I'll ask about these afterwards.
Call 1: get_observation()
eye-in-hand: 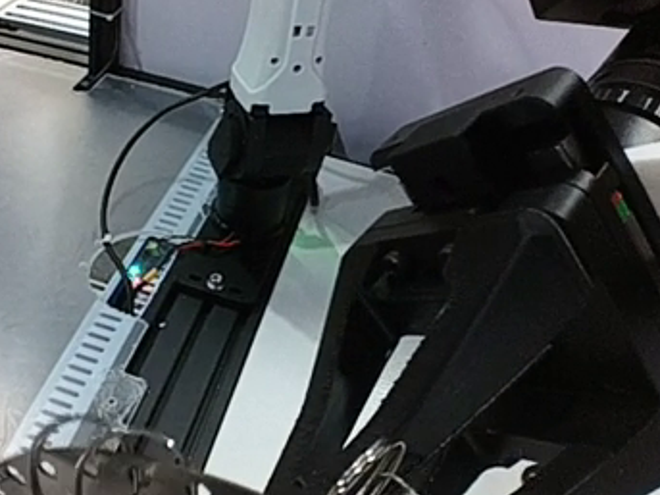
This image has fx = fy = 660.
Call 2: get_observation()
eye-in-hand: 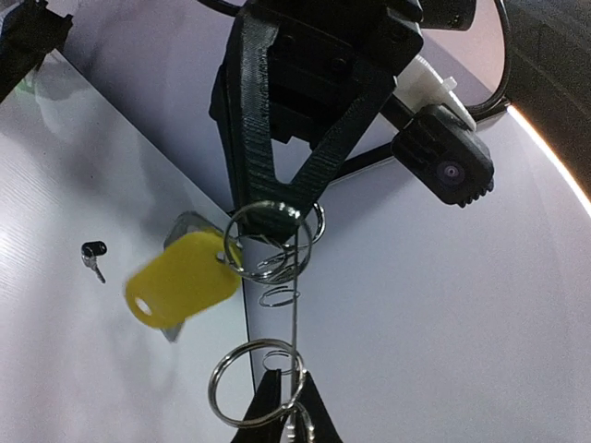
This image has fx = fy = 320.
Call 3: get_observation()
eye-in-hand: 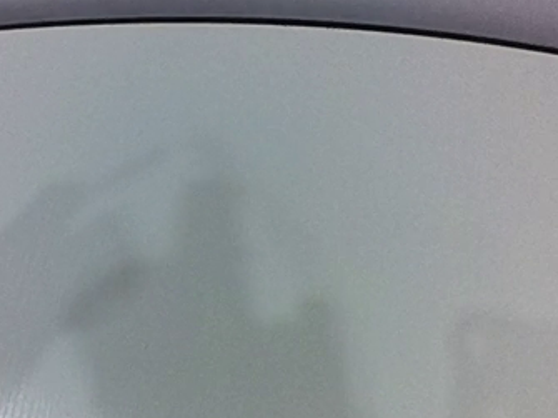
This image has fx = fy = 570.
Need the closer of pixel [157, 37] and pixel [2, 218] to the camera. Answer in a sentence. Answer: Between pixel [157, 37] and pixel [2, 218], the one closer to the camera is pixel [2, 218].
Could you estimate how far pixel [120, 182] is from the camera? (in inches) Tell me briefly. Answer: Pixel [120, 182] has a depth from the camera of 17.2 inches.
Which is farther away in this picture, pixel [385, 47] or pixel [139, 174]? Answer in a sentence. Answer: Checking pixel [385, 47] against pixel [139, 174], the farther from the camera turns out to be pixel [385, 47].
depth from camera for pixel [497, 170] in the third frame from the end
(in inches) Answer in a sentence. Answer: The camera depth at pixel [497, 170] in the third frame from the end is 5.1 inches.
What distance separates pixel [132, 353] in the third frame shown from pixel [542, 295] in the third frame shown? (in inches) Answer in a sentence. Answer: The estimated distance from pixel [542, 295] in the third frame shown to pixel [132, 353] in the third frame shown is 11.1 inches.
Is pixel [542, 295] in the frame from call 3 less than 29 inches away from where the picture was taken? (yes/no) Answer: Yes
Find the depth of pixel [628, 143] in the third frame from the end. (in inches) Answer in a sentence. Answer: Along the camera's viewing axis, pixel [628, 143] in the third frame from the end is 5.5 inches out.
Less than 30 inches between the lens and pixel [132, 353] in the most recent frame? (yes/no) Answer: Yes
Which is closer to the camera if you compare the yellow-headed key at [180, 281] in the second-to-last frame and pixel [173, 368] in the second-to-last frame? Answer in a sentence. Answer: Of pixel [173, 368] in the second-to-last frame and the yellow-headed key at [180, 281] in the second-to-last frame, the one nearer the lens is the yellow-headed key at [180, 281] in the second-to-last frame.
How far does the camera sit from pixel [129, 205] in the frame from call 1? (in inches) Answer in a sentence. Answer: Along the camera's viewing axis, pixel [129, 205] in the frame from call 1 is 23.2 inches out.
